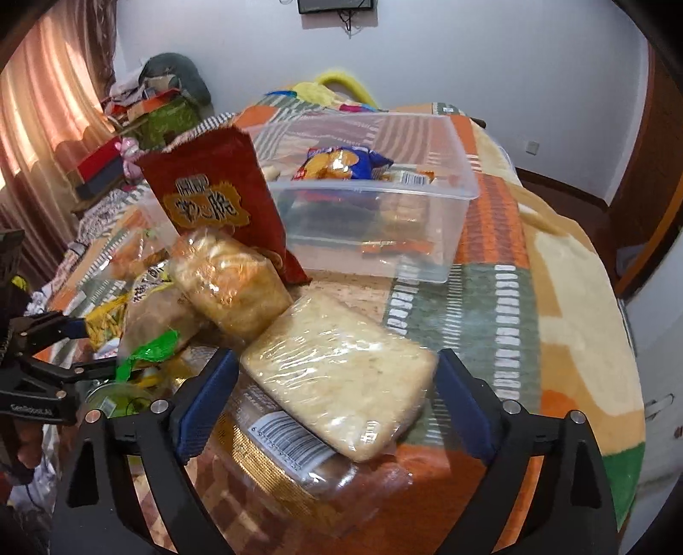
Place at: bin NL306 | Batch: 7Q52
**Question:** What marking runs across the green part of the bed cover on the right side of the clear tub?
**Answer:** It has rows of short white dashes.

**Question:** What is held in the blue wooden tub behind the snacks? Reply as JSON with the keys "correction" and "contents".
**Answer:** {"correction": "the tub is clear plastic, not blue wood", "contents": "a few packaged snacks"}

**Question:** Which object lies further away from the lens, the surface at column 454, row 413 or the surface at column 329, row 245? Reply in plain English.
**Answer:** That's the surface at column 329, row 245.

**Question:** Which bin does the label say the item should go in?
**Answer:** Bin NL306

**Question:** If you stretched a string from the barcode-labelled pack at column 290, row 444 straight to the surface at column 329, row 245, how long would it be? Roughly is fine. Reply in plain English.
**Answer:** ~12 cm

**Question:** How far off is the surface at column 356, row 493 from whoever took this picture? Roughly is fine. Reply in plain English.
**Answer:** 8 cm, roughly.

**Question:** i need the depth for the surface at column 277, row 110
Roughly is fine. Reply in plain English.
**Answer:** The surface at column 277, row 110 sits about 61 cm away.

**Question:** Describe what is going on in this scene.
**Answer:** A dark gripper is reaching over a bed with a colourful patterned cover, where wrapped snacks are piled up. A pale, flat item in clear wrapping is between its jaws. Behind the pile is an open plastic tub with some packets in it, and there are curtains and a stack of belongings on the left.

